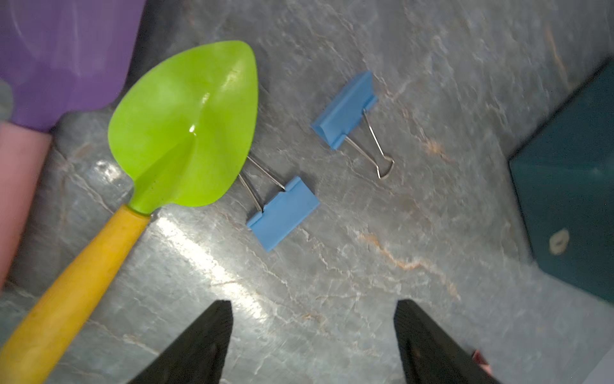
Report the depth value at the spot at 311,134. Report lengths in cm. Answer in JSON.
=> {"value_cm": 16.5}
Report the depth value at the spot at 454,25. Report lengths in cm. Answer in JSON.
=> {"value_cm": 18.3}
Report the depth value at the spot at 525,140. Report lengths in cm. Answer in JSON.
=> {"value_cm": 24.1}
Report the depth value at the spot at 276,211. Report lengths in cm. Answer in JSON.
=> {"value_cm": 15.9}
Report the depth value at the spot at 107,212. Report lengths in cm. Answer in JSON.
=> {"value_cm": 13.3}
Report the depth value at the spot at 471,298. Report lengths in cm. Answer in JSON.
=> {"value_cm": 27.1}
